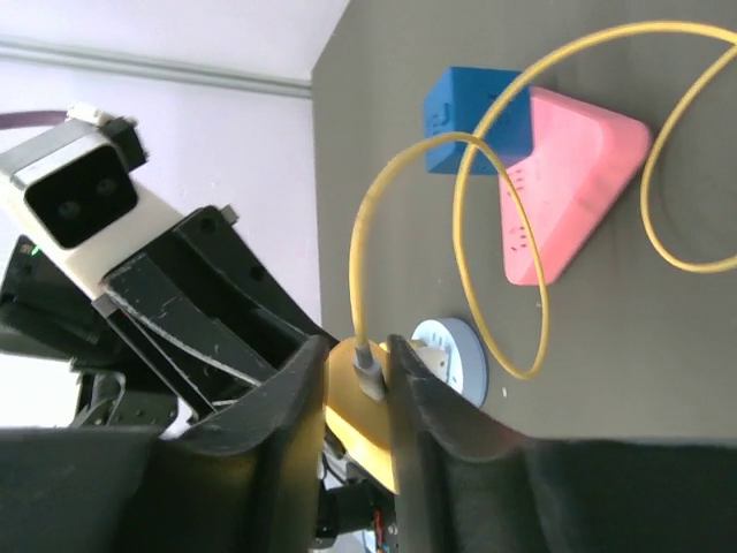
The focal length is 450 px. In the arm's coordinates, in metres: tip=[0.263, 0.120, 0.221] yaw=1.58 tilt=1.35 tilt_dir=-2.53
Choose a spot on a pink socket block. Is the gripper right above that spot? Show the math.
Pink socket block: pixel (590, 150)
Where the gripper would land: right of the image
Error right in the image ≈ -0.042 m
Error up in the image ≈ 0.100 m
Image right, in the arm's axes = (cos(yaw), sin(yaw)) = (cos(1.58), sin(1.58)) = (-0.009, 1.000)
Image up, in the arm's axes = (-sin(yaw), cos(yaw)) = (-1.000, -0.009)
Move = error right × image right + error up × image up = -0.042 × (-0.009, 1.000) + 0.100 × (-1.000, -0.009) = (-0.100, -0.043) m
Goal = tip + move = (0.263, 0.120) + (-0.100, -0.043) = (0.163, 0.077) m
Length of the move = √((-0.100)² + (-0.043)²) = 0.109 m
Lined up (within 0.02 m)? 0.109 ≥ 0.02, so no
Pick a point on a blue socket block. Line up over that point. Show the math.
Blue socket block: pixel (464, 92)
Where the gripper would land: right of the image
Error right in the image ≈ -0.103 m
Error up in the image ≈ 0.153 m
Image right, in the arm's axes = (cos(yaw), sin(yaw)) = (cos(1.58), sin(1.58)) = (-0.009, 1.000)
Image up, in the arm's axes = (-sin(yaw), cos(yaw)) = (-1.000, -0.009)
Move = error right × image right + error up × image up = -0.103 × (-0.009, 1.000) + 0.153 × (-1.000, -0.009) = (-0.152, -0.104) m
Goal = tip + move = (0.263, 0.120) + (-0.152, -0.104) = (0.111, 0.016) m
Length of the move = √((-0.152)² + (-0.104)²) = 0.184 m
Lined up before the move (within 0.02 m)? 0.184 ≥ 0.02, so no
